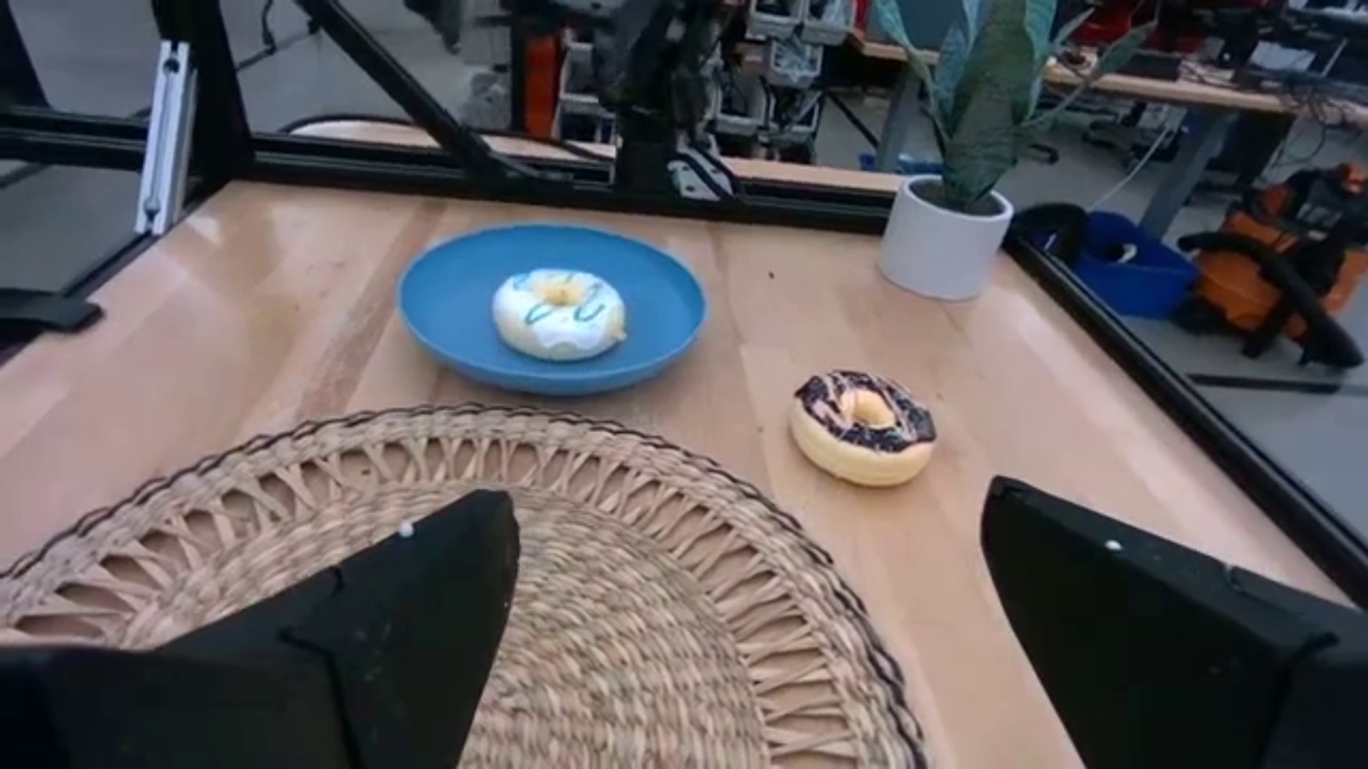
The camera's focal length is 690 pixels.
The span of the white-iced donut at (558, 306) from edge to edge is 8cm.
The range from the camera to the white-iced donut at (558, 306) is 42cm.
